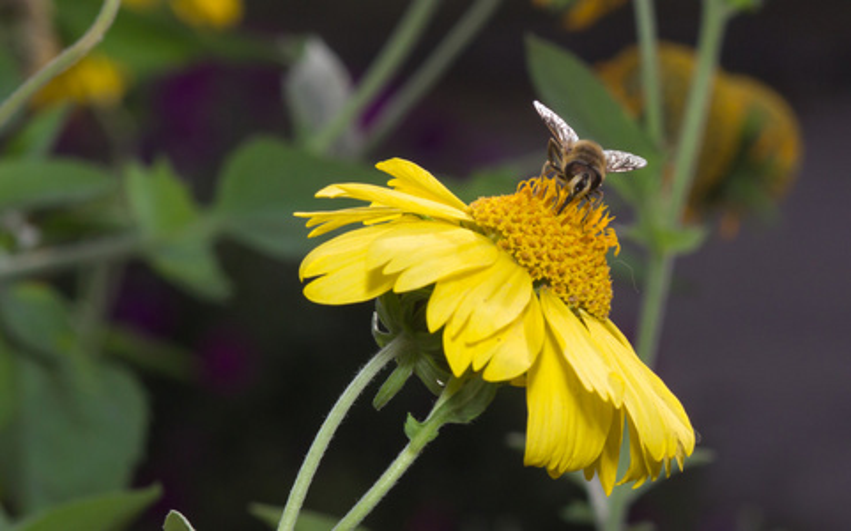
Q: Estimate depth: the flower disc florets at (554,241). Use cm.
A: 18.6 cm
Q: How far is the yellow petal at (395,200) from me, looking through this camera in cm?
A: 17.2 cm
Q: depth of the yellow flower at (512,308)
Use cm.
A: 16.8 cm
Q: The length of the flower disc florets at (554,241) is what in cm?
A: 1.8 cm
